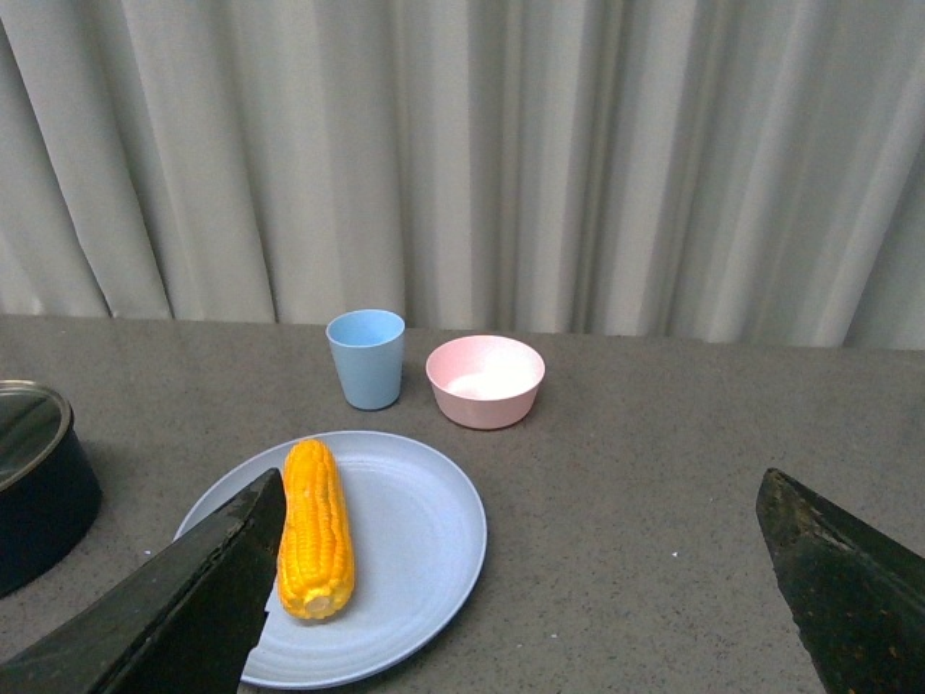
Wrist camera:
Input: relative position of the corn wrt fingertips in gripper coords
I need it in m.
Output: Left: 0.109 m, then down: 0.230 m, then forward: 0.204 m
